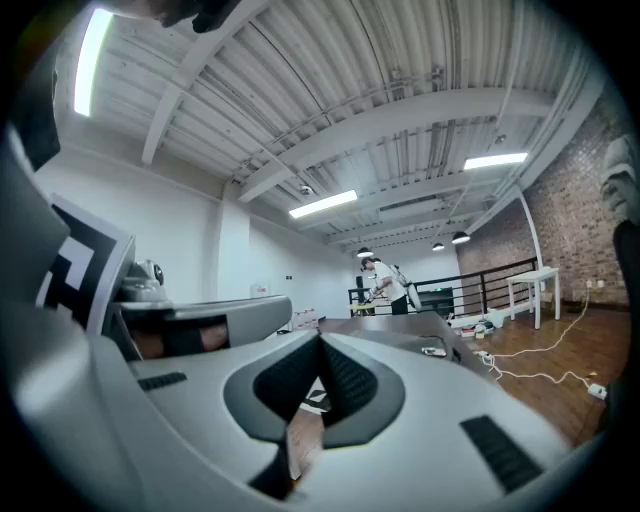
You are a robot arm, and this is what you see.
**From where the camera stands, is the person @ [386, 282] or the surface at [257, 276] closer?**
It's the person @ [386, 282].

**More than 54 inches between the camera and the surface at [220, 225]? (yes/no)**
yes

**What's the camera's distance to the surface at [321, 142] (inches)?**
Roughly 64.7 inches from the viewpoint.

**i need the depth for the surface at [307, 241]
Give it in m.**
That's 4.573 metres.

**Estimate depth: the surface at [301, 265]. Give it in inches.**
The camera is 164.0 inches from the surface at [301, 265].

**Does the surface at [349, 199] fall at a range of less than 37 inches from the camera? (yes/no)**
no

